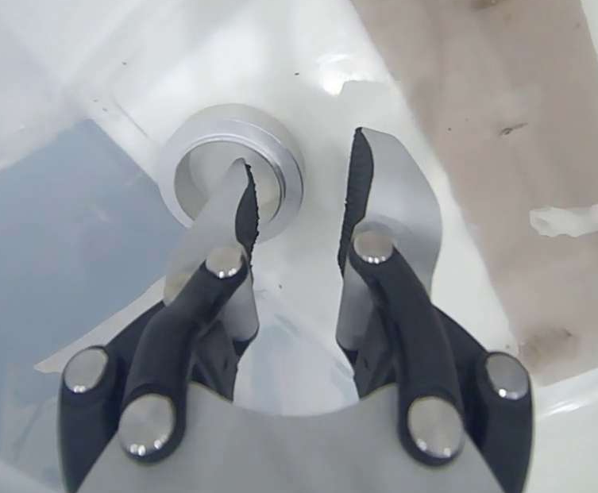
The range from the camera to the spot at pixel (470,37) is 0.105 m.
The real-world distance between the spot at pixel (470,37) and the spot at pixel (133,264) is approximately 0.155 m.
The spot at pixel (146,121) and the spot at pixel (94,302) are 0.098 m apart.
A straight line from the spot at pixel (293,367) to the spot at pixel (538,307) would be 0.111 m long.
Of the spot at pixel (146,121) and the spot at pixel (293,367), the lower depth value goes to the spot at pixel (146,121).
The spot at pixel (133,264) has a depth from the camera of 0.166 m.
